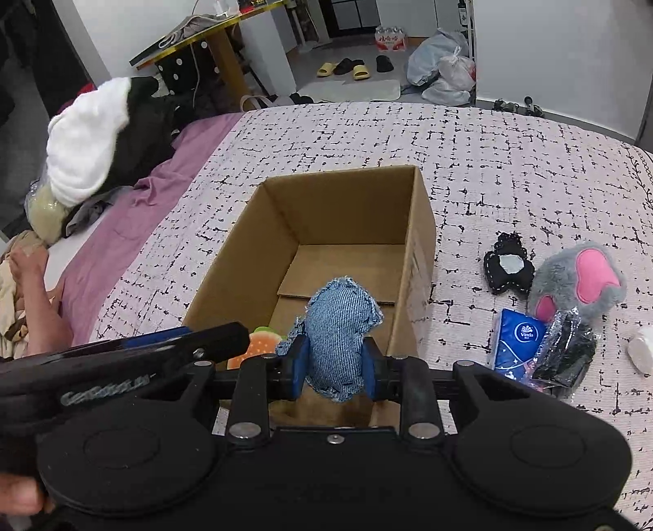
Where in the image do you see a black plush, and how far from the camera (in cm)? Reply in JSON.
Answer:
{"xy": [508, 268], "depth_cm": 25.2}

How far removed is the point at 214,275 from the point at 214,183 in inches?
12.24

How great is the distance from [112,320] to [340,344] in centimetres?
40.8

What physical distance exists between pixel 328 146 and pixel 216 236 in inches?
9.01

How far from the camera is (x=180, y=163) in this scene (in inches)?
22.81

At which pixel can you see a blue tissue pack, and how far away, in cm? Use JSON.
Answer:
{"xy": [518, 339], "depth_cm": 20.8}

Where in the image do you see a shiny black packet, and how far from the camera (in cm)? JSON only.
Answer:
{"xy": [567, 355], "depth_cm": 17.3}

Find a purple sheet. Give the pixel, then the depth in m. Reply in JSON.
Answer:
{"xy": [135, 229], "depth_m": 0.484}

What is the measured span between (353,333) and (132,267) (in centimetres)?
44.7

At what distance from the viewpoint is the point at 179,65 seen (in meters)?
1.026

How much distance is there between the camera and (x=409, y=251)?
0.176 m

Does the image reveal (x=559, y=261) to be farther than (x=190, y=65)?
No

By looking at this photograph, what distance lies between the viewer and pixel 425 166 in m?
0.385

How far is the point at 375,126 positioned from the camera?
47.6 centimetres

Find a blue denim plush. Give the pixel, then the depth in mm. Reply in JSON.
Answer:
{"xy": [339, 335], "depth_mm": 133}

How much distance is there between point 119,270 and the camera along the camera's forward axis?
0.427 m

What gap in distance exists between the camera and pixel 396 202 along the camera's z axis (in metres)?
0.254

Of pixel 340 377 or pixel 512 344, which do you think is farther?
pixel 512 344

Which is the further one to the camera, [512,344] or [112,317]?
[112,317]

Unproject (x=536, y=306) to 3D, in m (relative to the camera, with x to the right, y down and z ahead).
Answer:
(0.174, 0.032, 0.223)

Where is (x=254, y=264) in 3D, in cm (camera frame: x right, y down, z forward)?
(-7.4, -0.5, 27.1)

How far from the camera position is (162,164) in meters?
0.608

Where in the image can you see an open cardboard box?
(420, 229)
